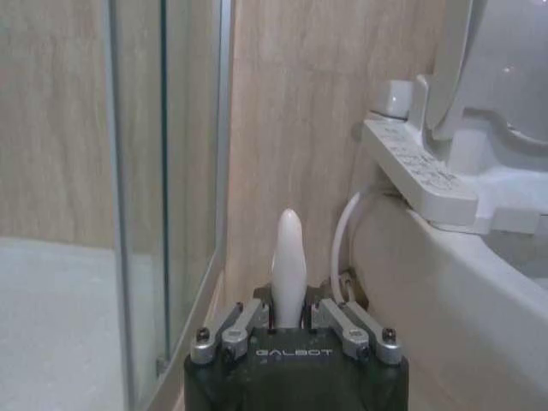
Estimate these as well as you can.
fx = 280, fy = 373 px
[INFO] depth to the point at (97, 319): 0.676 m
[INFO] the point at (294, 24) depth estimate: 0.721 m
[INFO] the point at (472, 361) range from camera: 0.359 m
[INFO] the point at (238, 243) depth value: 0.868 m
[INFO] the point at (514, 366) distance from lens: 0.306 m
